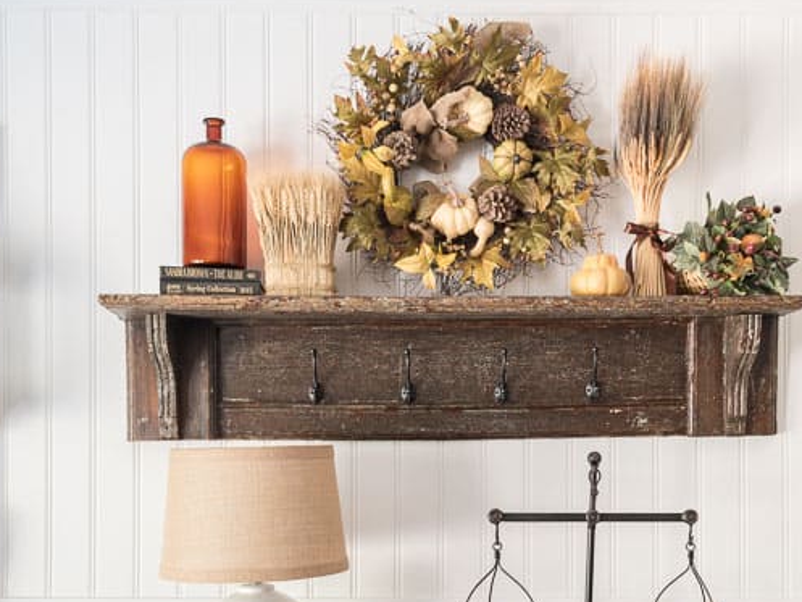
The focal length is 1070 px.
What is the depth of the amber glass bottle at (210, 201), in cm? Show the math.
Edge pixels: (214, 116), (213, 267)
True size ≈ 32.9 cm
Size in pixels = √((214 - 213)² + (267 - 116)²) = 151 px
Depth = focal length · true size / size in pixels = 1070 · 32.9 / 151 = 233.1 cm
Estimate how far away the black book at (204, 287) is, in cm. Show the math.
Edge pixels: (159, 287), (263, 288)
True size ≈ 21.6 cm
Size in pixels = √((263 - 159)² + (288 - 287)²) = 104 px
Depth = focal length · true size / size in pixels = 1070 · 21.6 / 104 = 222.2 cm
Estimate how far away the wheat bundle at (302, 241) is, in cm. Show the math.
Edge pixels: (297, 170), (297, 296)
True size ≈ 26.9 cm
Size in pixels = 296 - 170 = 126 px
Depth = focal length · true size / size in pixels = 1070 · 26.9 / 126 = 228.4 cm
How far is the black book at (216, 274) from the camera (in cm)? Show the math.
Edge pixels: (158, 271), (261, 275)
True size ≈ 21.5 cm
Size in pixels = √((261 - 158)² + (275 - 271)²) = 103 px
Depth = focal length · true size / size in pixels = 1070 · 21.5 / 103 = 223.3 cm
